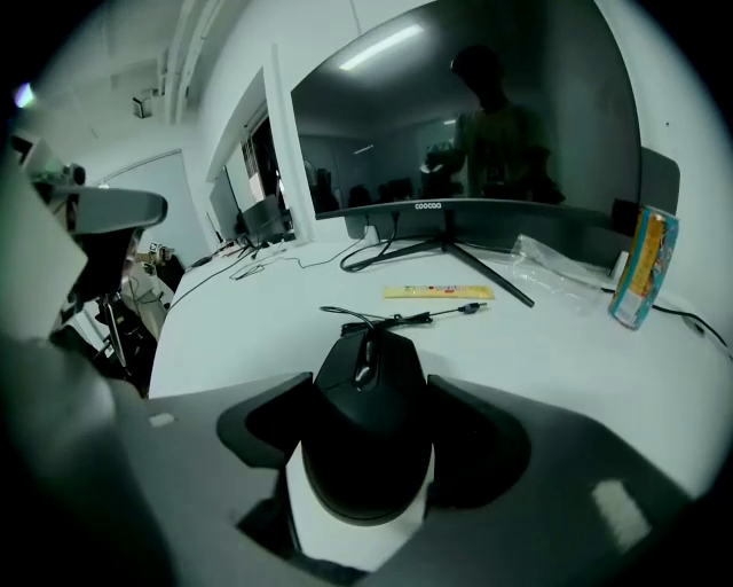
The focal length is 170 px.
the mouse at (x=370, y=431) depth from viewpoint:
7 centimetres
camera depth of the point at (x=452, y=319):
18 centimetres
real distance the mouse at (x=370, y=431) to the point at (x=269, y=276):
45 centimetres
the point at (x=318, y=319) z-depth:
22 centimetres
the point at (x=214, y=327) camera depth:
25 centimetres
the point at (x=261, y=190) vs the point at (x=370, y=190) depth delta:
94 centimetres
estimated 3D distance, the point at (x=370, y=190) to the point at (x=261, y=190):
149 centimetres
